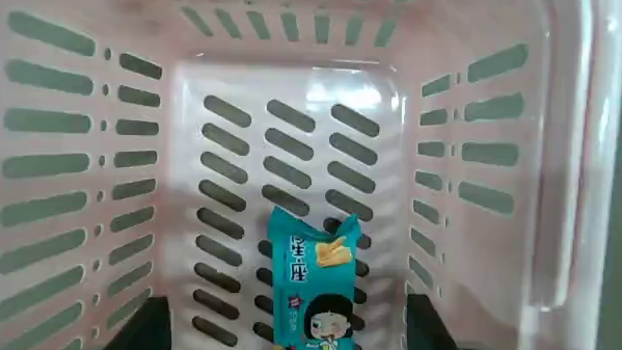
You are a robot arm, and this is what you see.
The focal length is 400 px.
the teal packet along-axis offset from the fingertips (mm) = 68
hand lateral shift for the teal packet (mm) = 8 to the right
